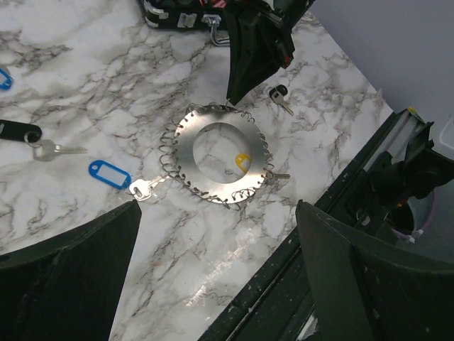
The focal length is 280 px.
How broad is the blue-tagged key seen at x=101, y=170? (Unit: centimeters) approx. 2.1 cm
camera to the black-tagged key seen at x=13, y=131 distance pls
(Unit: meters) approx. 0.289 m
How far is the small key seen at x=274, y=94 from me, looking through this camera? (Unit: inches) approx. 19.3 in
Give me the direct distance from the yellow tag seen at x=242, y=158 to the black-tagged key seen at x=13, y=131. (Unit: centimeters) approx. 27.6 cm
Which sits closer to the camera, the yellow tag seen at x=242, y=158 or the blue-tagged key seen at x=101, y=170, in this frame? the blue-tagged key
